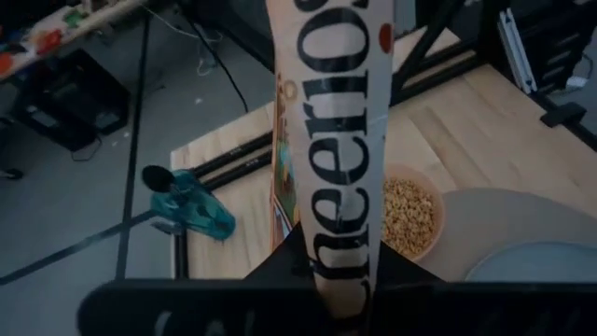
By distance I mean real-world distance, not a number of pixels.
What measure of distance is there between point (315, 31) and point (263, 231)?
0.558 metres

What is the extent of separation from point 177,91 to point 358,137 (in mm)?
2796

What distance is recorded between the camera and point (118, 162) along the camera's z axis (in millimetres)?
2280

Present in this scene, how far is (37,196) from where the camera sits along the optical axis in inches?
94.60

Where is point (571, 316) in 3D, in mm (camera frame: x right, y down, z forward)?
(33, 18, 36)

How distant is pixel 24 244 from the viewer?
214.3cm

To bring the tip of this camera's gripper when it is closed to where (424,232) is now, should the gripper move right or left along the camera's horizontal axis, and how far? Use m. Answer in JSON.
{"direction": "right", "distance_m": 0.167}

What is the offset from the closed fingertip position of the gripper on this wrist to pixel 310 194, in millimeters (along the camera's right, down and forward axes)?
(-8, -15, -50)

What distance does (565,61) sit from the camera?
66.4 cm

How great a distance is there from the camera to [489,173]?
499 millimetres

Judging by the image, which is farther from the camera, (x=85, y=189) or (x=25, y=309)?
(x=85, y=189)

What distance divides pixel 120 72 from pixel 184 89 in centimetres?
107.6

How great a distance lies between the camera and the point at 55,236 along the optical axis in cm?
207.4

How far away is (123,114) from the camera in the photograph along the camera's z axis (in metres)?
2.568

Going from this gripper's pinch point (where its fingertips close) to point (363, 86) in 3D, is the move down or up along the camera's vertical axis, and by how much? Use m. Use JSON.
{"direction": "up", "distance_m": 0.034}

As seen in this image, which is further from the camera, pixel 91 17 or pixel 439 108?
pixel 91 17

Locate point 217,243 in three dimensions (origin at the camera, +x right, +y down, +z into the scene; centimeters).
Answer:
(-16.6, 14.4, 60.5)

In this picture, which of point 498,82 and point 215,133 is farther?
point 215,133

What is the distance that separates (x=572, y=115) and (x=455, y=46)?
0.857ft

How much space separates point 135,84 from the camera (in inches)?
112.19

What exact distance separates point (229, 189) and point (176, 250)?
16.2 cm

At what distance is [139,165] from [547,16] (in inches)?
90.94

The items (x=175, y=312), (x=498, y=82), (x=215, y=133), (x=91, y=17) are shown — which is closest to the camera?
(x=175, y=312)

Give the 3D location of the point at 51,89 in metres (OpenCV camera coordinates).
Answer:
(-1.834, -0.606, 2.202)

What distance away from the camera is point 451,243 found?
0.458 m

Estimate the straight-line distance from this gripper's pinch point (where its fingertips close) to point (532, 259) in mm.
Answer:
435

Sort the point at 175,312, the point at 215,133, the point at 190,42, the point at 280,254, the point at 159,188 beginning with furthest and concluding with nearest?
the point at 190,42 → the point at 215,133 → the point at 159,188 → the point at 280,254 → the point at 175,312
